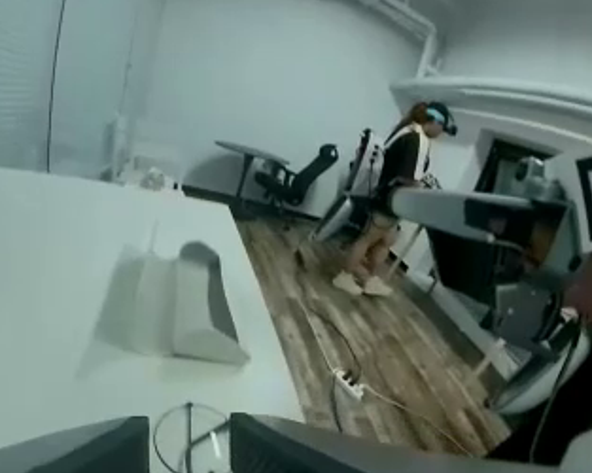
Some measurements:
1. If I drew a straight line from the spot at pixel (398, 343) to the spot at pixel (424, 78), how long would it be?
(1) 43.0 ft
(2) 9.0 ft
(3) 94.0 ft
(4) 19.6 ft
2
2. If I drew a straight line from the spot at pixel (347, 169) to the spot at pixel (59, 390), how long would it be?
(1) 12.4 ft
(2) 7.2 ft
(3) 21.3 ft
1
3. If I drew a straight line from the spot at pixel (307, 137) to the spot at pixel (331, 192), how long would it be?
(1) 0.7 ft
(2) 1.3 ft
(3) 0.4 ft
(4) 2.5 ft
4
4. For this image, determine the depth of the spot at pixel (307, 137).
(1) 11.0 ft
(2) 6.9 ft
1
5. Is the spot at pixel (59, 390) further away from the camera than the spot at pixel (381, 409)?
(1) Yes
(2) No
2
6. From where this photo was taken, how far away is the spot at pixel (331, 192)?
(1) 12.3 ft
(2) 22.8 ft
1
